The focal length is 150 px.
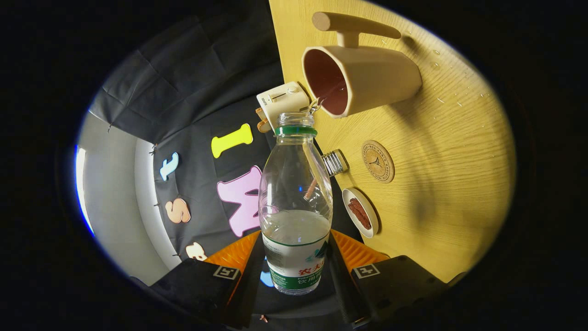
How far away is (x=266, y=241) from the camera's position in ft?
0.353

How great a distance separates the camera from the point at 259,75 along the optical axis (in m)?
0.784

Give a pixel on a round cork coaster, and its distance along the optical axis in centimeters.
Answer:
(378, 161), 24.4 centimeters

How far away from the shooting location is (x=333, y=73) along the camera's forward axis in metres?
0.131

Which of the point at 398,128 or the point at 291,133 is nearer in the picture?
the point at 291,133

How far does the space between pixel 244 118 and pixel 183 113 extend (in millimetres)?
550

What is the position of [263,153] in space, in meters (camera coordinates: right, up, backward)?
(-0.180, 0.108, -0.760)

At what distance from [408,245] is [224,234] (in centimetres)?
82.2

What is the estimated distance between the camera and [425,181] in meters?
0.146

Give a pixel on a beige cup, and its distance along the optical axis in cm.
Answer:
[362, 78], 7.7 cm

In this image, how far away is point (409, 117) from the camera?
133 mm

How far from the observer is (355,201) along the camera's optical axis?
399 mm

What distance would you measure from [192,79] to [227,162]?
2.383ft

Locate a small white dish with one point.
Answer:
(360, 212)

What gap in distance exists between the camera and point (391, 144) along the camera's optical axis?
0.196 meters

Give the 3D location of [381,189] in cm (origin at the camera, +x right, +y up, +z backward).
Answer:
(17.1, -4.2, -27.6)

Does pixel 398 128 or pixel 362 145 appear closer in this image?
pixel 398 128

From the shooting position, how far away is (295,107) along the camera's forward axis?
43.9 cm

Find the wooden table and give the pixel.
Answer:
(441, 175)

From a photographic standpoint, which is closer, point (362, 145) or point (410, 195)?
point (410, 195)

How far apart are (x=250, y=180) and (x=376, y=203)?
59.2 cm

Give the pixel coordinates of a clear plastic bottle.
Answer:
(295, 202)
